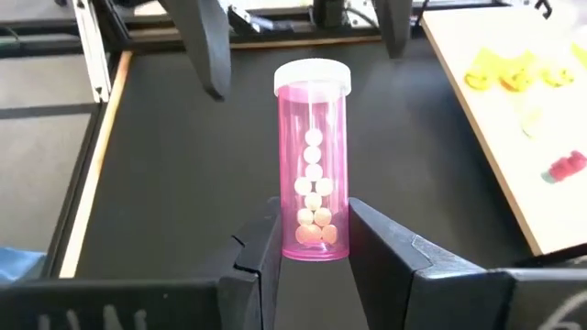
how far the surface at (257, 258) from the surface at (166, 150)
(Unit: millimetres) A rough figure will do.
384 mm
Checking: how far is the surface at (91, 273) from my camera right now in millimetres? A rough figure will do.
326 mm
Between the surface at (570, 156) and the surface at (166, 150), what's closest to the camera?
the surface at (570, 156)
The surface at (257, 258) or the surface at (115, 83), farther from camera?
the surface at (115, 83)
What's the spatial distance between the surface at (91, 273) and the surface at (570, 156) in millimetres? A rough figure will do.
528 mm
In the actual world, the surface at (115, 83) is how far from the surface at (325, 224) in millimetres? A rough figure will do.
496 mm
How far is the surface at (150, 119) from where the picture was taken in millimetres? A rough figure will do.
436 mm
